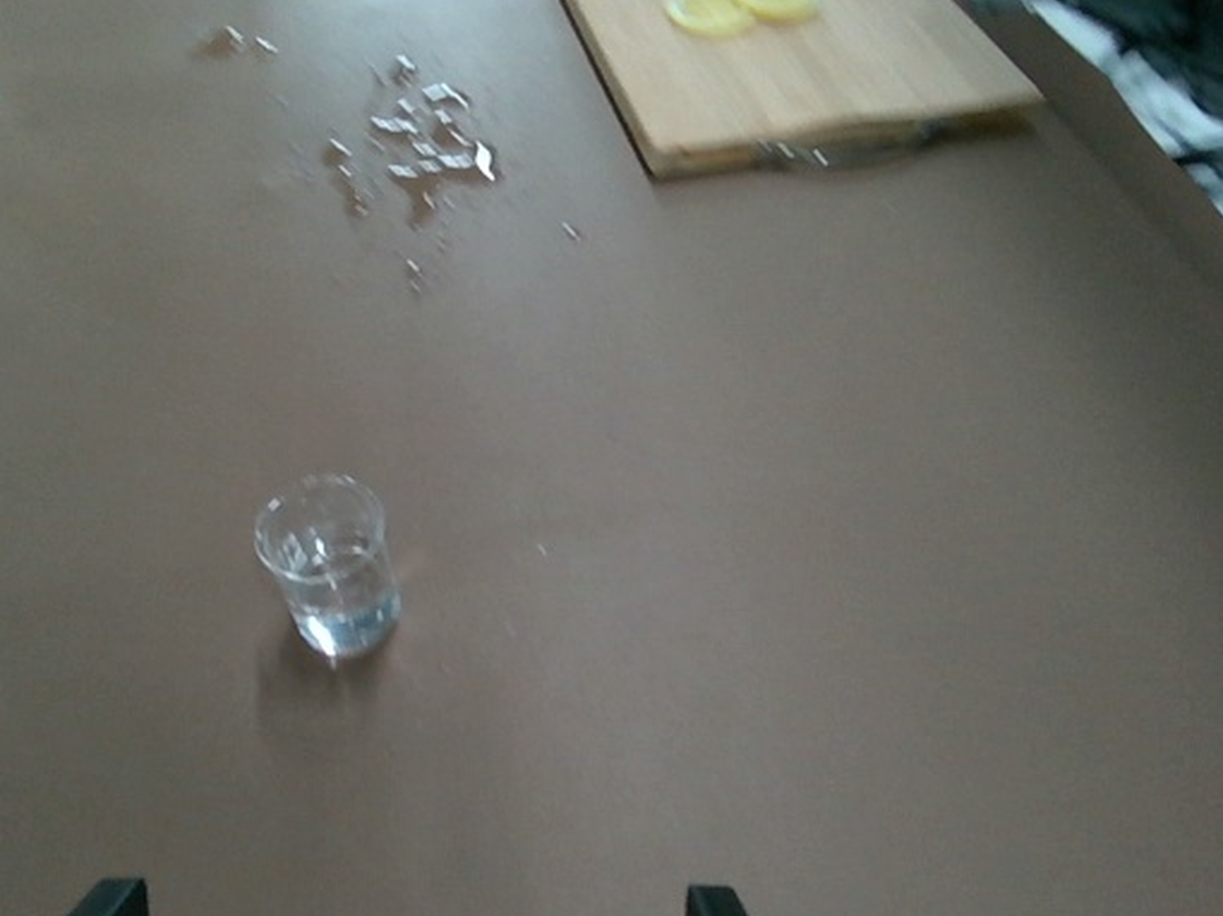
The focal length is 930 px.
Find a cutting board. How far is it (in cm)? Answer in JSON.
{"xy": [888, 61], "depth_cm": 57.4}
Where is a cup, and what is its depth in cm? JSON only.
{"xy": [322, 550], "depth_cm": 40.7}
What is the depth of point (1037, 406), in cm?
43.5
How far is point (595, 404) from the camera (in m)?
0.450
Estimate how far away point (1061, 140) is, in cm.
55.0
